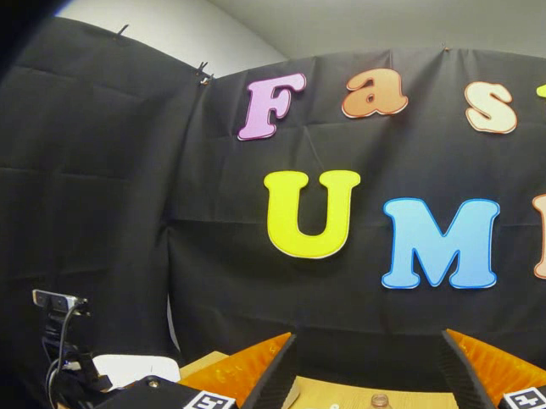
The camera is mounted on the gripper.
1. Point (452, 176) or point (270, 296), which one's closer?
point (452, 176)
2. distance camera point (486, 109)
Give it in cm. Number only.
63.9
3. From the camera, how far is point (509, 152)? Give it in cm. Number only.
57.5
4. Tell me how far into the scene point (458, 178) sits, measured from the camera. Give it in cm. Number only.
64.8
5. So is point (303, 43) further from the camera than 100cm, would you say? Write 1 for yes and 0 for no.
1
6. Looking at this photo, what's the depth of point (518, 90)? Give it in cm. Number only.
58.3
